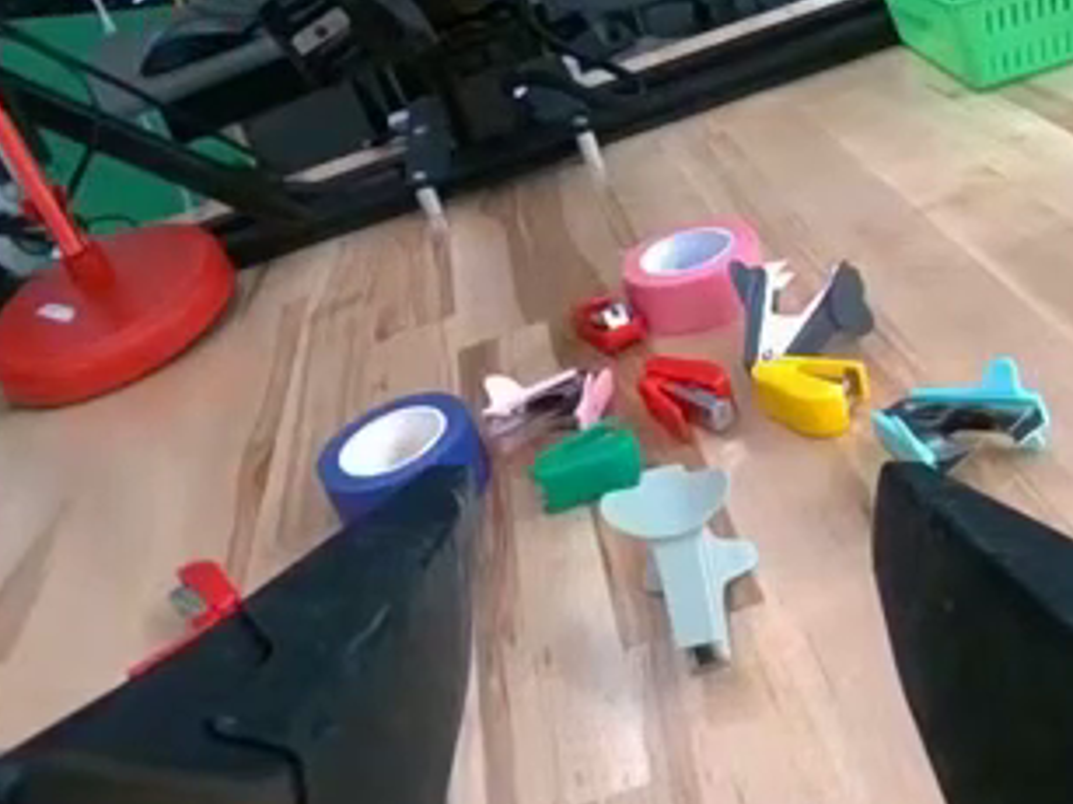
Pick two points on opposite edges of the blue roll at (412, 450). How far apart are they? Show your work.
Actual span: about 6.2 cm
Edge pixels: (319, 474), (478, 434)
Apparent span = sqrt((478 - 319)^2 + (474 - 434)^2) = 164 px
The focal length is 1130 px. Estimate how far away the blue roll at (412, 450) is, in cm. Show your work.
Depth = focal length * actual span / apparent span = 1130 * 6.2 / 164 = 42.7 cm
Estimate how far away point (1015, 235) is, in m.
0.471
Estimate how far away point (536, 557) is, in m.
0.380
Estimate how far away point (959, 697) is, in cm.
8.7
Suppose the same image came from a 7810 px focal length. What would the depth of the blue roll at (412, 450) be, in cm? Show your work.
Depth = focal length * actual span / apparent span = 7810 * 6.2 / 164 = 295.3 cm
